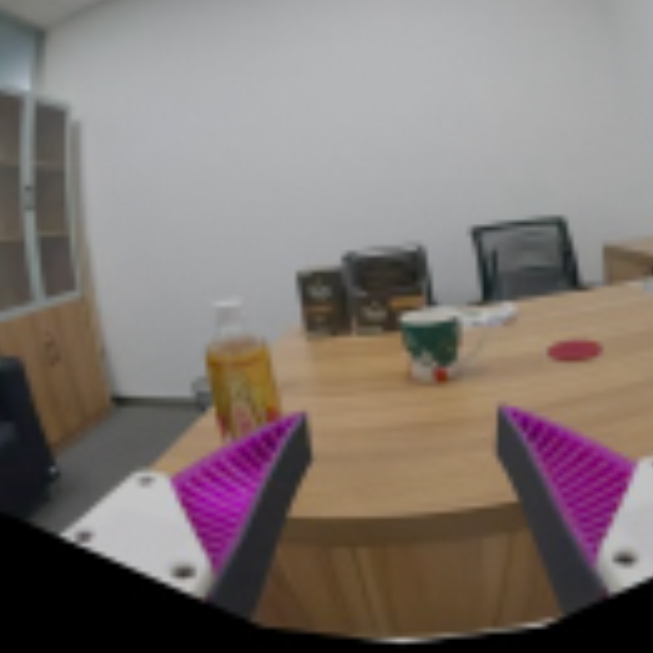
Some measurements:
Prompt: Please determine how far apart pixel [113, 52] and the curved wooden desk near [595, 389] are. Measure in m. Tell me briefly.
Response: The distance of pixel [113, 52] from the curved wooden desk near [595, 389] is about 2.78m.

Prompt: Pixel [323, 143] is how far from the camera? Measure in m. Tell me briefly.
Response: In camera coordinates, pixel [323, 143] has a depth of 1.97m.

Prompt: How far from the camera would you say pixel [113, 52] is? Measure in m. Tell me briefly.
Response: Looking through the camera, pixel [113, 52] is about 1.99m away.

